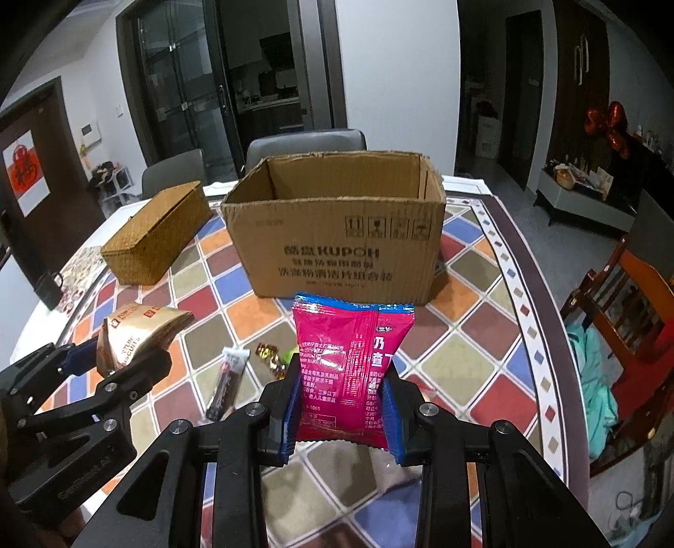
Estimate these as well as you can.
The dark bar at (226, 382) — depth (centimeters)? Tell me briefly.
About 25.0cm.
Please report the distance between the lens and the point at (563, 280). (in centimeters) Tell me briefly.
123.7cm, roughly.
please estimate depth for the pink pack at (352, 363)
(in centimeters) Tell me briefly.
9.6cm.
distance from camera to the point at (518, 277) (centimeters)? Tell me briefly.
Looks like 33.4cm.
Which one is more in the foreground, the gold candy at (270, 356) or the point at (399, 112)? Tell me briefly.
It's the gold candy at (270, 356).
